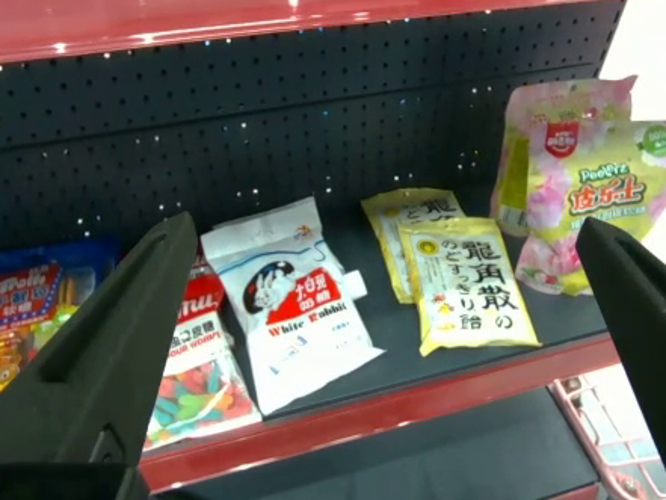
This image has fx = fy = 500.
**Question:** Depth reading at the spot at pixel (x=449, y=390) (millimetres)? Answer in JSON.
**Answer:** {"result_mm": 519}

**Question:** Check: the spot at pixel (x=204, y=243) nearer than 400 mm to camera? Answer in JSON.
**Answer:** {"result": false}

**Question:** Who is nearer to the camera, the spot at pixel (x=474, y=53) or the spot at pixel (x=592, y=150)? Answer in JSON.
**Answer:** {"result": "spot at pixel (x=592, y=150)"}

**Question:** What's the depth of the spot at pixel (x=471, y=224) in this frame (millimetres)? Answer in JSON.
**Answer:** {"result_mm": 634}

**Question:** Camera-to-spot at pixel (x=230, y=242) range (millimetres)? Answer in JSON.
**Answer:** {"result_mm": 573}

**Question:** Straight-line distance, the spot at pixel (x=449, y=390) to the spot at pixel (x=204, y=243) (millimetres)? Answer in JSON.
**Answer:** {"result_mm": 313}

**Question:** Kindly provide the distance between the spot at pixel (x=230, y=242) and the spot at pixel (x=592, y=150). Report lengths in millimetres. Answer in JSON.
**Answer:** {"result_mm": 403}

